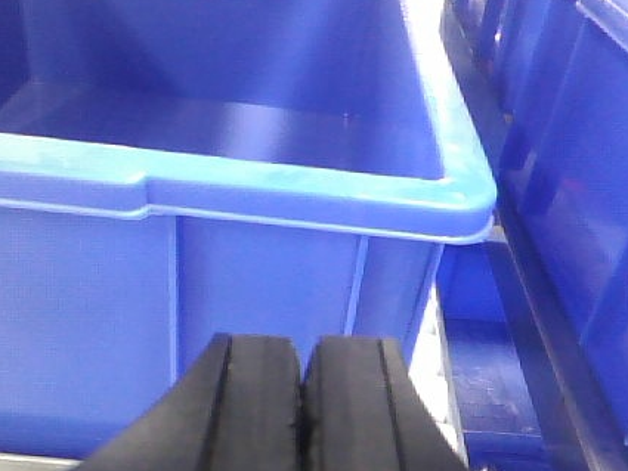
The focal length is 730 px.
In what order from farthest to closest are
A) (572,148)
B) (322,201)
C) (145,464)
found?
(572,148), (322,201), (145,464)

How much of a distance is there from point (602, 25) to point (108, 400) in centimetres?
32.1

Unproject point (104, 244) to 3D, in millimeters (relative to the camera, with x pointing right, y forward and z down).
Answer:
(-75, 258, 3)

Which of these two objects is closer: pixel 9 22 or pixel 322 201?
pixel 322 201

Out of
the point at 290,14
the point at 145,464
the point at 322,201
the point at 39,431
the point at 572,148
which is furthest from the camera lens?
the point at 290,14

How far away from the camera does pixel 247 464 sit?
0.08 meters

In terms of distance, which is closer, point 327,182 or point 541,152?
point 327,182

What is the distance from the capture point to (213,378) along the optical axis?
0.10 meters

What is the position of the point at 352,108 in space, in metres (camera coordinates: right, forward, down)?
(0.034, 0.651, -0.114)

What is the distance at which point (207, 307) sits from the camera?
27.7 cm

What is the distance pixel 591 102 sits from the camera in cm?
43.7

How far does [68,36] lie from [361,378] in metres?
0.62

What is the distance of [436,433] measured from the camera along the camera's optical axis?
0.300 ft

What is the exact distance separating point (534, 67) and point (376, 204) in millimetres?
366

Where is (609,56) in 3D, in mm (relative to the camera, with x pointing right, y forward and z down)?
(165, 416, -100)

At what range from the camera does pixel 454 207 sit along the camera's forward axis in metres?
0.24

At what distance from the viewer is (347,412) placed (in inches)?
3.69

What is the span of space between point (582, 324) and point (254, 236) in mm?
256

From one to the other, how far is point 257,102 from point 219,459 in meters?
0.60

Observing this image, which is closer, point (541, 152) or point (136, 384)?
point (136, 384)

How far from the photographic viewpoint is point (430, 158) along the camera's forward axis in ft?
0.95

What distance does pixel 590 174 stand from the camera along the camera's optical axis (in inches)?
16.90

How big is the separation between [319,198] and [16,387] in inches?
6.38
